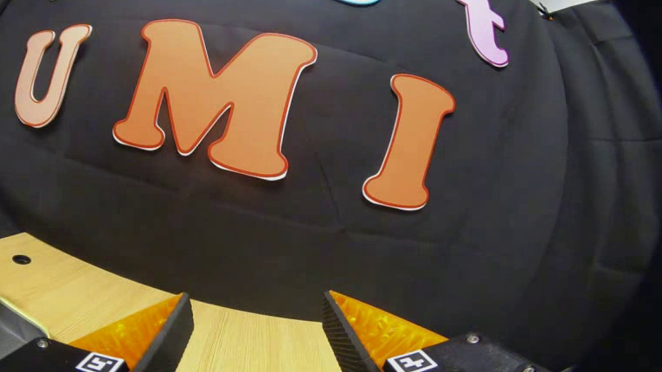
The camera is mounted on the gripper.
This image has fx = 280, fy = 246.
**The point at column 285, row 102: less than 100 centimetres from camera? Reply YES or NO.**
YES

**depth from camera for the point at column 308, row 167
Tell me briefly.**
It's roughly 52.0 centimetres from the lens.

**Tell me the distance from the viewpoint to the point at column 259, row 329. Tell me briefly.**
55.1 centimetres, roughly.

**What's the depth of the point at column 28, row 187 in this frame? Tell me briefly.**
Maybe 38.9 centimetres.

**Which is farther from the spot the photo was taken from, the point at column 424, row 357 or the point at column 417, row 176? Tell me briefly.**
That's the point at column 417, row 176.

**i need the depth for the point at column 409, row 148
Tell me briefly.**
Somewhere near 56.5 centimetres.

